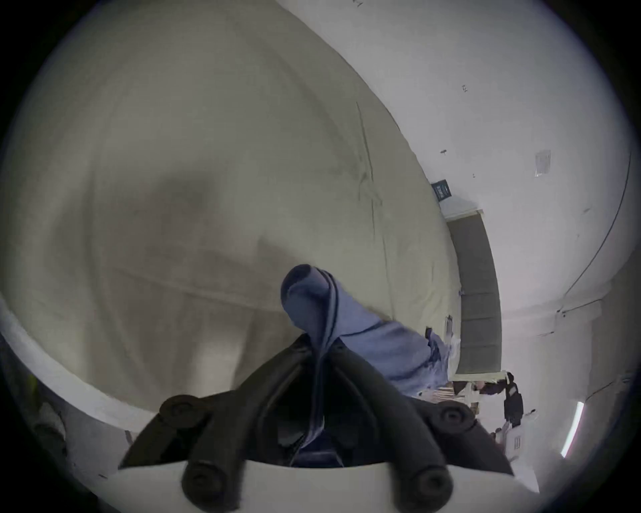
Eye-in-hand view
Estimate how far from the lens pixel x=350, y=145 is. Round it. The camera sees pixel x=350, y=145 at a depth of 30 cm.
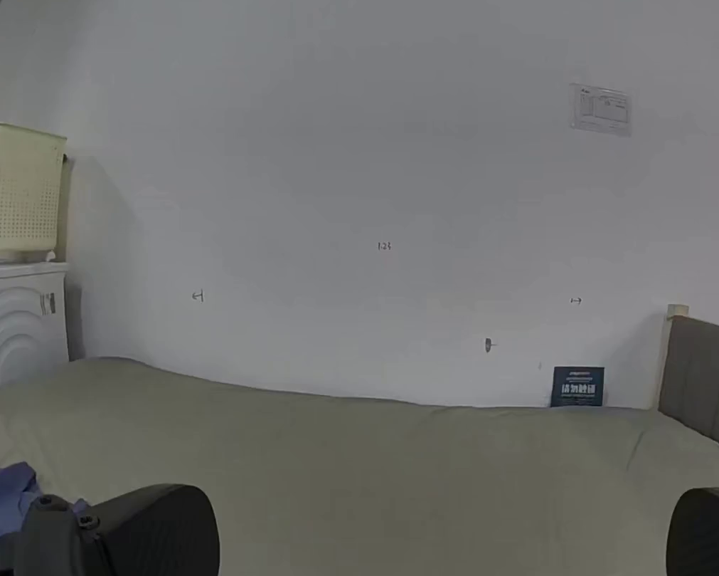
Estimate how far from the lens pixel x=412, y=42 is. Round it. The camera sees pixel x=412, y=42 at a depth of 115 cm.
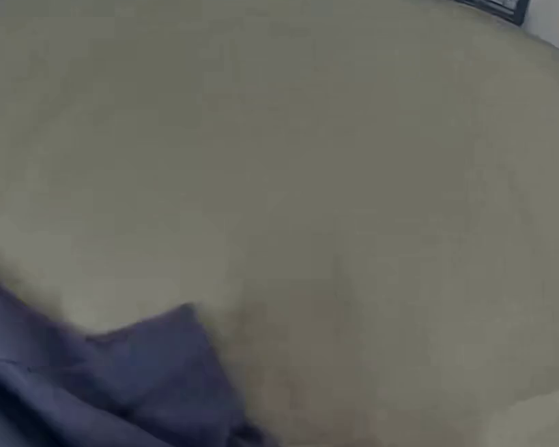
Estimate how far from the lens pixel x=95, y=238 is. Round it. The camera sees pixel x=95, y=238 at a depth of 15 cm.
